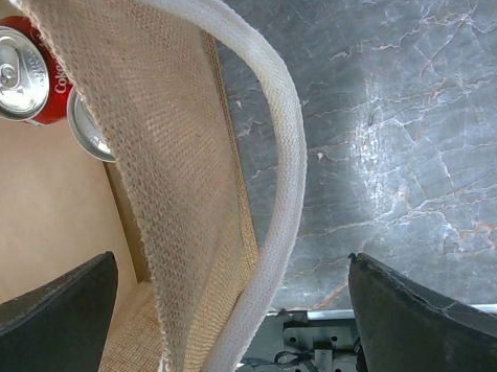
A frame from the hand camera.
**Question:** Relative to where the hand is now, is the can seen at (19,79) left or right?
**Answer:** left

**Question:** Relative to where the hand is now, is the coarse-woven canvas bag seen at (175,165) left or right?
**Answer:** left

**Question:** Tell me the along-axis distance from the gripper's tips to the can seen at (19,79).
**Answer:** 13.5 centimetres

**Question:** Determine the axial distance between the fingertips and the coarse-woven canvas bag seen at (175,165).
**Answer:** 2.2 centimetres

